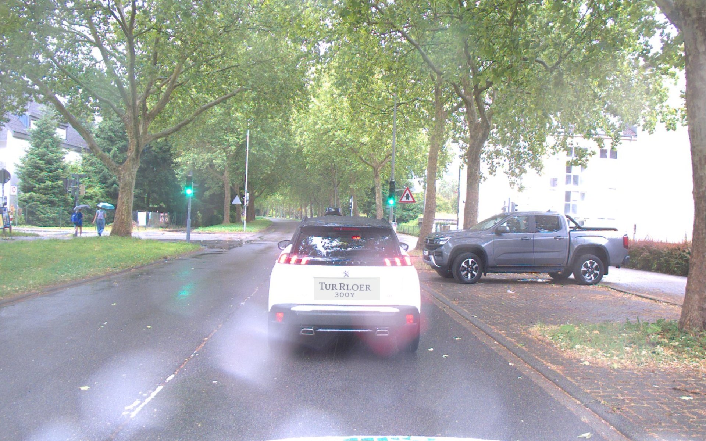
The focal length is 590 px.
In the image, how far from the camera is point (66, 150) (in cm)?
5685

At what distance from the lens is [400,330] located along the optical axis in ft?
20.9

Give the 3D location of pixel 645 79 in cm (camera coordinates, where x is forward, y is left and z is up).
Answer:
(1470, -710, 325)

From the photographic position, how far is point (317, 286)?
20.7ft

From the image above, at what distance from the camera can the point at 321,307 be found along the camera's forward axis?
20.7ft

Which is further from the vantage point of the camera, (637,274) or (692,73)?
(637,274)

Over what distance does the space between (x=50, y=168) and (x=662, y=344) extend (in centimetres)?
5027

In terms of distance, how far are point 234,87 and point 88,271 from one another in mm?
22609

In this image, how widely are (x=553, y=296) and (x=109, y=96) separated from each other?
25.4 m

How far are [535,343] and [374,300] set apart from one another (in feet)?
8.04

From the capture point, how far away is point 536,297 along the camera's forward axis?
12.3 metres

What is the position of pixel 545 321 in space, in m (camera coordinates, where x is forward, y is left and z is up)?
(8.53, -2.69, -1.44)

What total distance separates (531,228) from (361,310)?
33.1 ft

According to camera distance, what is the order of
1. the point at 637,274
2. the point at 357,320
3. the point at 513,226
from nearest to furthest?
the point at 357,320, the point at 513,226, the point at 637,274

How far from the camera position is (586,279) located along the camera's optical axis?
1532cm

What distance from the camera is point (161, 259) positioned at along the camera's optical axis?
63.9 feet

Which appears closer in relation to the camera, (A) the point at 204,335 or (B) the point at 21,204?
(A) the point at 204,335

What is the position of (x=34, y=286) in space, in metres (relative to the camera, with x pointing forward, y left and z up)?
(11.08, 6.05, -1.24)

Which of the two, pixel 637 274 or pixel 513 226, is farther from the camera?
pixel 637 274

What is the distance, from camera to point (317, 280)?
632cm

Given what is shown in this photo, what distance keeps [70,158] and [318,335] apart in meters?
58.7

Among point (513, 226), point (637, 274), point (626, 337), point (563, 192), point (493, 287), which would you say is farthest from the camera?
point (563, 192)

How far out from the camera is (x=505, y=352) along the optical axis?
22.8 ft
